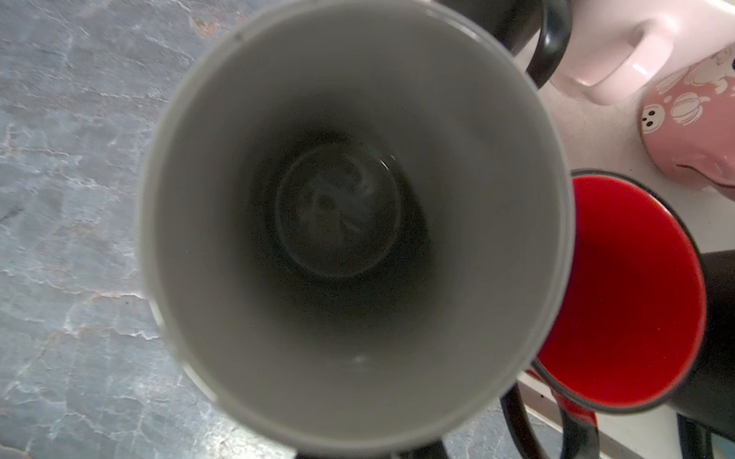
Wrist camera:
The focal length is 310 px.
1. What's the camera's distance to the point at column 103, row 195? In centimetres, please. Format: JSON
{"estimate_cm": 20.0}
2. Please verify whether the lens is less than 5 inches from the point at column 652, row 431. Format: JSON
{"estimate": false}
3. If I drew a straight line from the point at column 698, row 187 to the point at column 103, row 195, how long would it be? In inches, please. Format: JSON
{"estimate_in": 15.8}
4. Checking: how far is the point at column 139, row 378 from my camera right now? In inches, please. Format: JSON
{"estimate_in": 7.6}
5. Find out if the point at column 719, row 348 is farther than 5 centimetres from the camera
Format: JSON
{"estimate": true}
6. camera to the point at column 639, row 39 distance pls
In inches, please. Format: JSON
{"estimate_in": 5.7}
